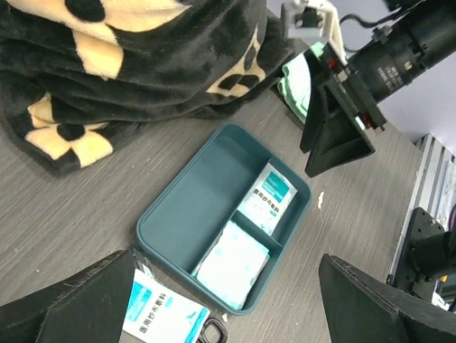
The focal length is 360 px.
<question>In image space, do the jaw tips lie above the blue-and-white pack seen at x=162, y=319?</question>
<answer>yes</answer>
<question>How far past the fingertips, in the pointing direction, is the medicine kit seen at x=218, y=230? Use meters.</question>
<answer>0.181</answer>
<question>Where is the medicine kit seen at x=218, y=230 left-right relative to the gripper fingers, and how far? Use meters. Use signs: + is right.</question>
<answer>-0.012</answer>
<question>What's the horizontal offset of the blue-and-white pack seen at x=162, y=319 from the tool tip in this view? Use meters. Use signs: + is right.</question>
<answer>-0.066</answer>
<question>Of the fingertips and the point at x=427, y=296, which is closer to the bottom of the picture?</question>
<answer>the point at x=427, y=296</answer>
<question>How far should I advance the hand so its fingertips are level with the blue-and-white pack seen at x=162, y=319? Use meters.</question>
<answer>0.067</answer>
